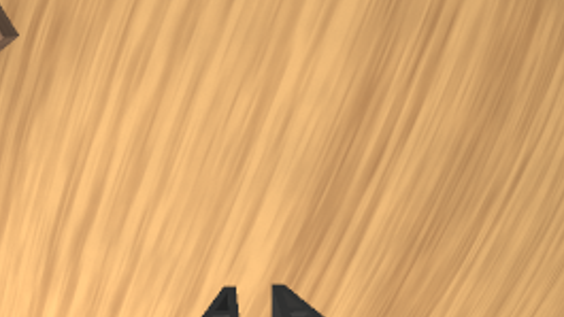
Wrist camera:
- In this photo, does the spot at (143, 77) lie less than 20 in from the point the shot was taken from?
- Yes.
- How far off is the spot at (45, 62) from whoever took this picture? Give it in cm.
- 23.9 cm.
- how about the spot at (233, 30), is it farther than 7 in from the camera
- Yes.
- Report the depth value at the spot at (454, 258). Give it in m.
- 0.288 m.
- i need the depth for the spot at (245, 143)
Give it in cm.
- 25.9 cm.
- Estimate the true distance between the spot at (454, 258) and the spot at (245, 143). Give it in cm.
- 14.2 cm.
